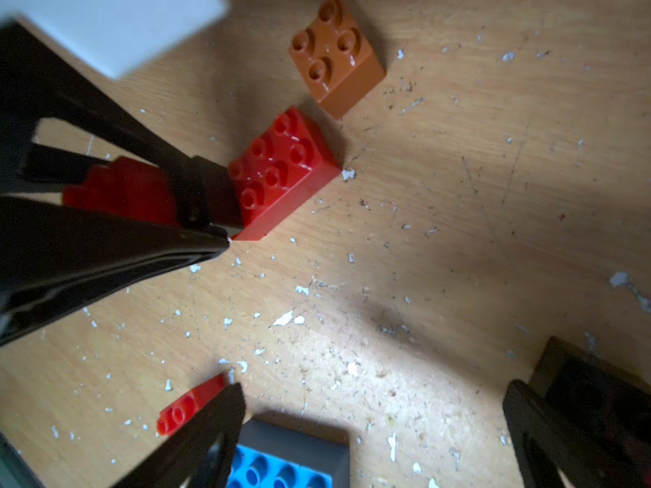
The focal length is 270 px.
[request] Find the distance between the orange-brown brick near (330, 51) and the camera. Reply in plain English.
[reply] The depth is 121 millimetres.
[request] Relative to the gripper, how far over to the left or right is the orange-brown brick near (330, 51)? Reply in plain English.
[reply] Approximately 17 millimetres left.
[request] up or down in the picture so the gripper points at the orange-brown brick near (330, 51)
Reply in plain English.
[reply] Should be up.
